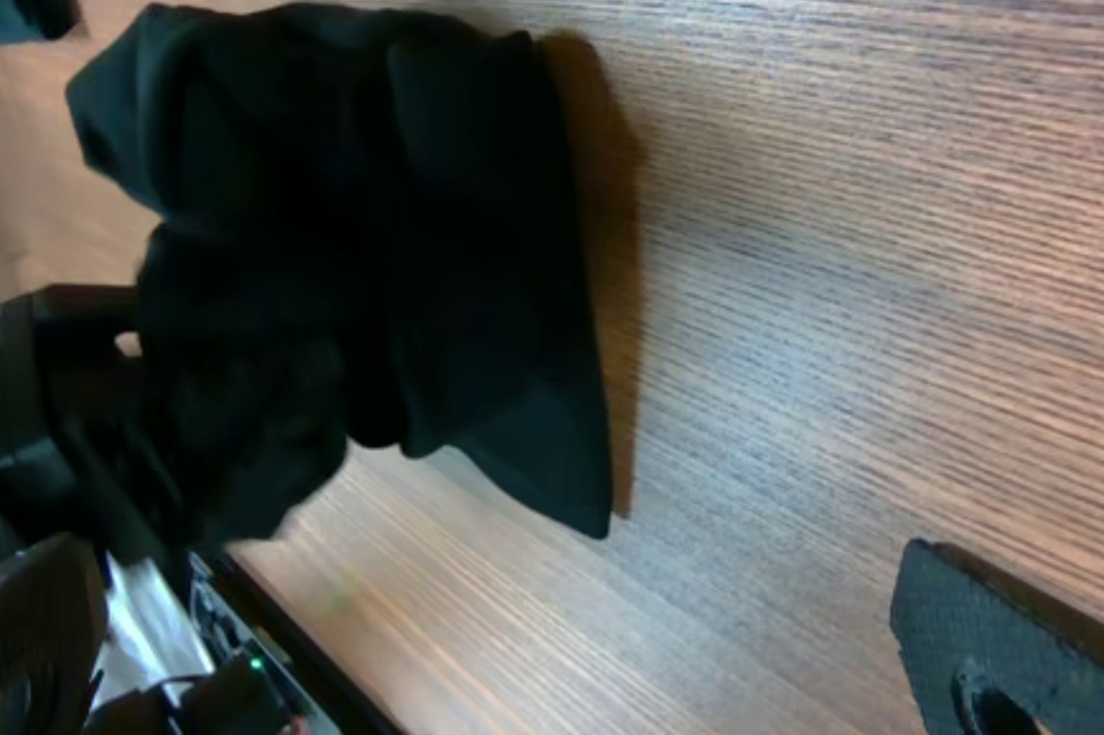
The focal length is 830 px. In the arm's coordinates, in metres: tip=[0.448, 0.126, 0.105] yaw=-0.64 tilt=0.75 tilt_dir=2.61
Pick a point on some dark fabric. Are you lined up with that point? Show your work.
Dark fabric: at (334, 136)
Going straight down, the gripper lands at: (902, 248)
Error right in the picture ≈ -0.141 m
Error up in the picture ≈ 0.000 m
Picture right, in the arm's axes = (cos(yaw), sin(yaw)) = (cos(-0.64), sin(-0.64)) = (0.802, -0.597)
Picture up, in the arm's axes = (-sin(yaw), cos(yaw)) = (0.597, 0.802)
Move = error right * picture right + error up * picture up = -0.141 * (0.802, -0.597) + 0.000 * (0.597, 0.802) = (-0.113, 0.084) m
New position = tip + move = (0.448, 0.126) + (-0.113, 0.084) = (0.335, 0.210) m
Distance to move = sqrt((-0.113)^2 + 0.084^2) = 0.141 m
Lined up (within 0.02 m)? 0.141 >= 0.02, so no
